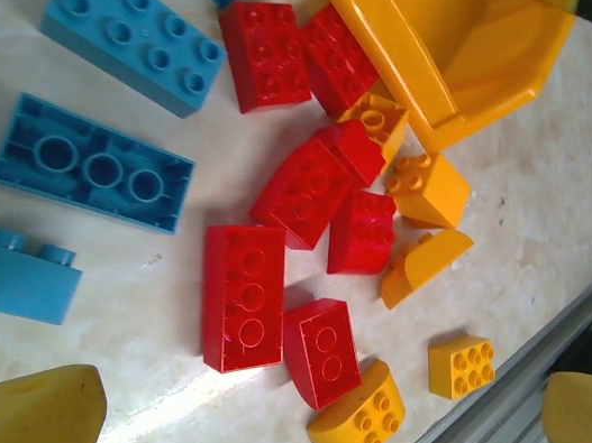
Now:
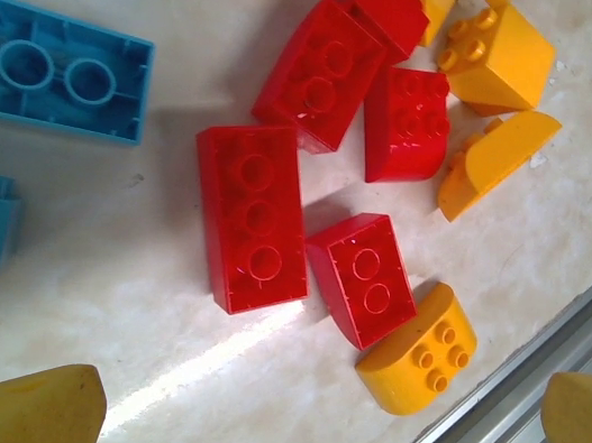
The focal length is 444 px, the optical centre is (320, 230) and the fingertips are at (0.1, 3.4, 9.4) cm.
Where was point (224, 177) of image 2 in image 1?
[230, 263]
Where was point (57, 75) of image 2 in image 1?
[123, 179]
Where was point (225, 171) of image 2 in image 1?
[231, 259]
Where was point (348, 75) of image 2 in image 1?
[325, 194]
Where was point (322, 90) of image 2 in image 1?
[306, 203]
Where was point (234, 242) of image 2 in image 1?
[230, 314]
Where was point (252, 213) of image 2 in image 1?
[245, 293]
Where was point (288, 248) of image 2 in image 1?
[270, 322]
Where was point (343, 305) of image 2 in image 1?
[305, 372]
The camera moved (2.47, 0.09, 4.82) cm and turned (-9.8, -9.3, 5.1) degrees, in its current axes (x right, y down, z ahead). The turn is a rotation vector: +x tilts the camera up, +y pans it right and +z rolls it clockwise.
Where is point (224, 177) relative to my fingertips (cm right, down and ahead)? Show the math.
Same point in image 1: (230, 263)
Lens distortion: small
Corrected for the turn = (230, 263) rotated by (9.8, 9.3, -5.1) degrees = (303, 191)
Parallax in x = 303 - 224 = 79 px
Pixels from centre = 303 - 320 = -17 px
Depth = (focal length × move right - pixels from centre × move ahead) / parallax = (444 × 2.47 - (-17) × 4.82) / 79 = (1096.68 - (-81.94)) / 79 = 1178.62 / 79 = 14.9 cm
Right of the camera = (x - centre x) × depth / focal length = (224 - 320) × 14.9 / 444 = -3.2 cm
Down from the camera = (y - centre y) × depth / focal length = (177 - 230) × 14.9 / 444 = -1.8 cm
Offset = (right, down, depth) - fingertips = (-3.2, -1.8, 14.9) - (0.1, 3.4, 9.4) = (-3.3, -5.2, 5.5) cm
Between the fingers? no
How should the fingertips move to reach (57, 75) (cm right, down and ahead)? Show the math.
Same point in image 1: (123, 179)
Lens distortion: small
Corrected for the turn = (123, 179) rotated by (9.8, 9.3, -5.1) degrees = (193, 119)
Parallax in x = 193 - 57 = 136 px
Pixels from centre = 193 - 320 = -127 px
Depth = (focal length × move right - pixels from centre × move ahead) / parallax = (444 × 2.47 - (-127) × 4.82) / 136 = (1096.68 - (-612.14)) / 136 = 1708.82 / 136 = 12.6 cm
Right of the camera ≈ -7.6 cm
Down from the camera ≈ -4.5 cm
Offset = (right, down, depth) - fingertips = (-7.6, -4.5, 12.6) - (0.1, 3.4, 9.4) = (-7.7, -7.9, 3.2) cm
Between the fingers? no
